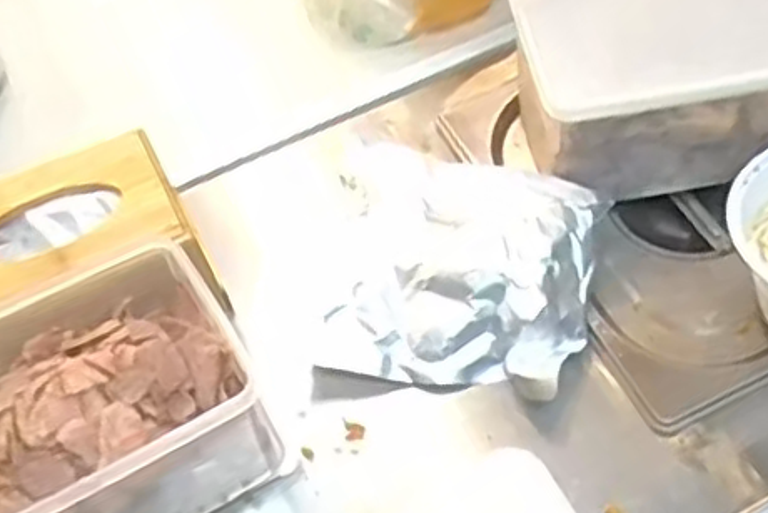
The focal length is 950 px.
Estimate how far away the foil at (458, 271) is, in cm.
65.3
